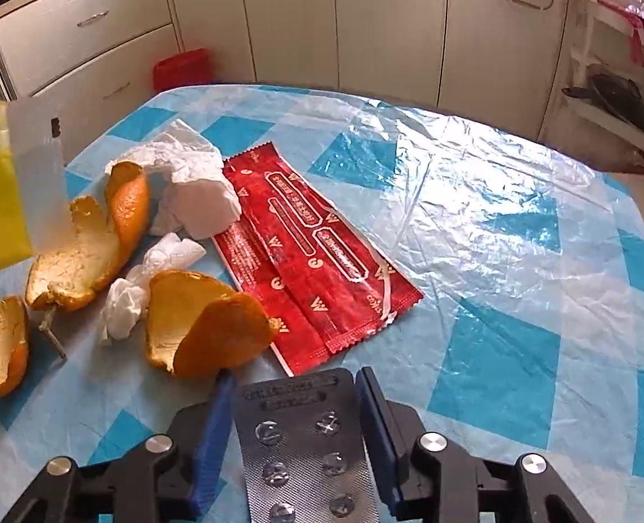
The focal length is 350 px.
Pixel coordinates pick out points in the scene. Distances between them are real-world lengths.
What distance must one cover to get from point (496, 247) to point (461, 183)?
0.055 m

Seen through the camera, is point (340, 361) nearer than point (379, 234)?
Yes

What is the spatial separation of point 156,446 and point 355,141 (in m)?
0.225

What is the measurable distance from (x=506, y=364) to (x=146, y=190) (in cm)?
20.2

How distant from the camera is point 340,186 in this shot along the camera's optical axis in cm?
20.5

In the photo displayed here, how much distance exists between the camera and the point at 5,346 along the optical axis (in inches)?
4.97

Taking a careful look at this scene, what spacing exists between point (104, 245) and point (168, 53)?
1485 millimetres

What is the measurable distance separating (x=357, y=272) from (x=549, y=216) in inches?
5.43

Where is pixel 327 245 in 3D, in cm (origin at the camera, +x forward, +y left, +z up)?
(17.2, -0.3, 0.8)

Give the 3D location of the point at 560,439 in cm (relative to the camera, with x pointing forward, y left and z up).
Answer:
(10.1, -10.0, -6.9)

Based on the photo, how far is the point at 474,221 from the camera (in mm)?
182

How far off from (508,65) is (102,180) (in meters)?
1.131

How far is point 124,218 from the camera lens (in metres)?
0.155

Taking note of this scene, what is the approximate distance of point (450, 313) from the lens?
5.69 inches

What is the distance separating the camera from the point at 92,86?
94.5 cm

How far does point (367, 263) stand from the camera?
0.162 meters

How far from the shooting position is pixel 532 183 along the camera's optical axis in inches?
8.16

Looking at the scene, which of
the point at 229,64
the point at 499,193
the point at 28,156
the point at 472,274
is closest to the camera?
the point at 28,156

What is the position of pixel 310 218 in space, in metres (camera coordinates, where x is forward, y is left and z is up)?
(0.185, 0.006, 0.023)

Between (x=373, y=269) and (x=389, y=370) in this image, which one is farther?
(x=373, y=269)

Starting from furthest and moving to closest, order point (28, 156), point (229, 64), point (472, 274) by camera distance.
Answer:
point (229, 64) > point (472, 274) > point (28, 156)

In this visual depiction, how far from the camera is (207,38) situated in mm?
1188

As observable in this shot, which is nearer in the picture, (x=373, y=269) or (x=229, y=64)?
(x=373, y=269)
